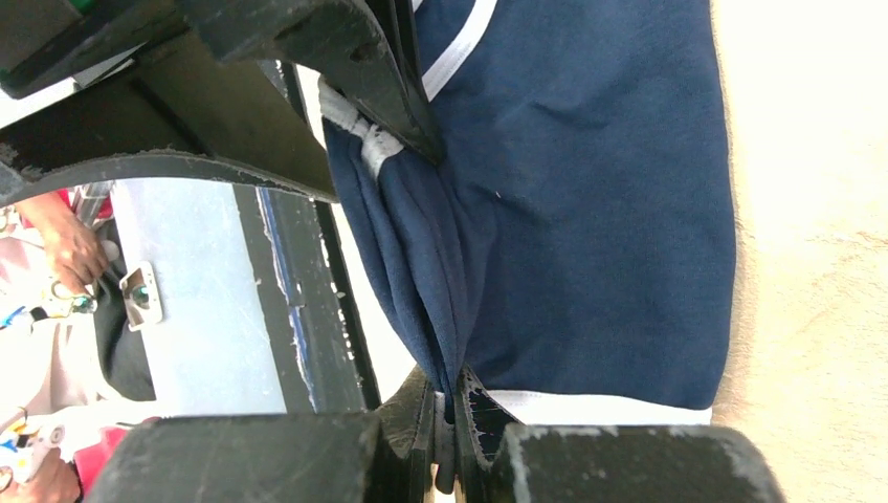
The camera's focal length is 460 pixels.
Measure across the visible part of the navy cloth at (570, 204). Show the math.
Physical span ≈ 12.1 cm
Edges: (342, 204), (731, 204)
Span in pixels = 731 - 342 = 389 px
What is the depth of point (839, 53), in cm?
11.8
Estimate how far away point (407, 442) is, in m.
0.075
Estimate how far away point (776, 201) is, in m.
0.132
